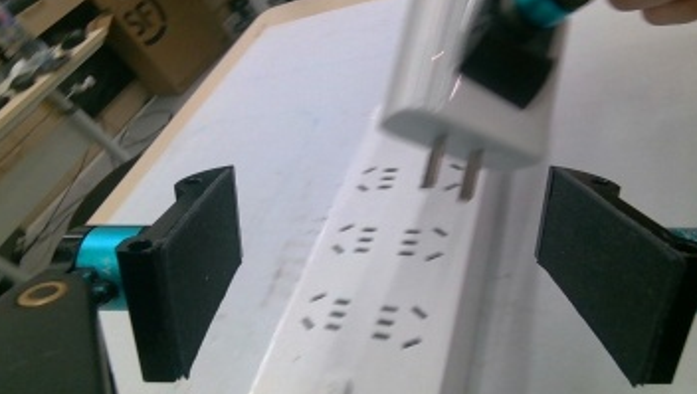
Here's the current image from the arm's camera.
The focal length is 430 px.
> From the camera, how far is the charger located at (470, 78) in cm?
Looks like 12.7 centimetres.
> Determine whether the strip located at (377, 315) is positioned at a distance of less than 8 centimetres from the camera. Reply YES or NO.
NO
> Depth reading at the point at (18, 197) in cm?
Looks like 153.0 centimetres.
> What's the distance from my viewpoint to the point at (377, 317) in cm?
It's about 19.5 centimetres away.
> If I'm looking through this camera, how far away is the point at (169, 367) in cm?
About 7.3 centimetres.
> How far off is the point at (547, 343) from whoever took this picture in cm?
18.6 centimetres from the camera.
> Depth estimate for the point at (18, 173), please. Report lengths in cm.
Maybe 152.7 centimetres.
> Which is the far one, the point at (472, 321) or the point at (640, 319)?
Farther: the point at (472, 321)
